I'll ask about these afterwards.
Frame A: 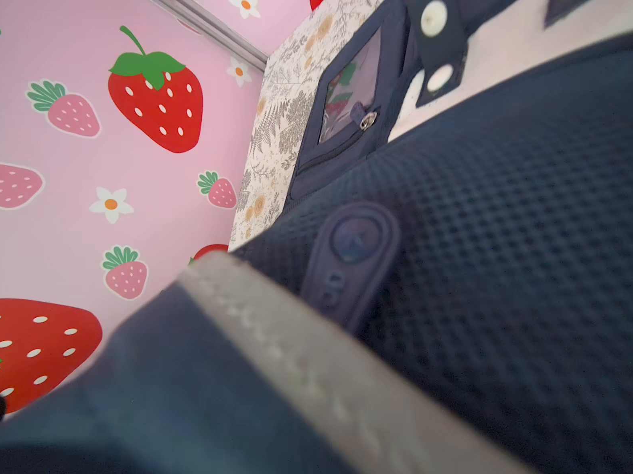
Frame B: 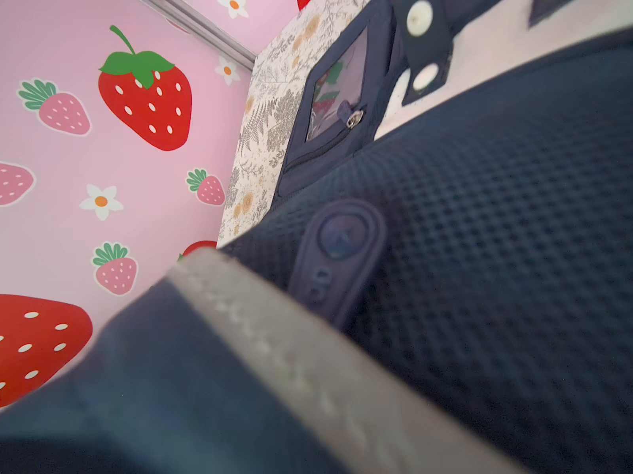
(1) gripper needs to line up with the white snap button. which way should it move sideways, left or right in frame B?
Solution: right
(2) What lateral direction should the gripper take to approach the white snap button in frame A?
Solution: right
